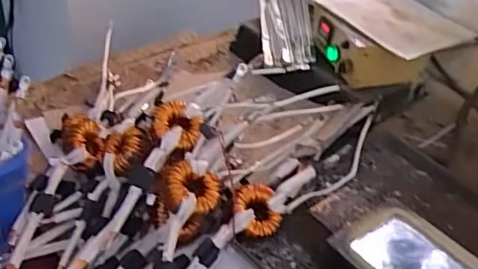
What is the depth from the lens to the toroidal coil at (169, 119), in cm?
77.1
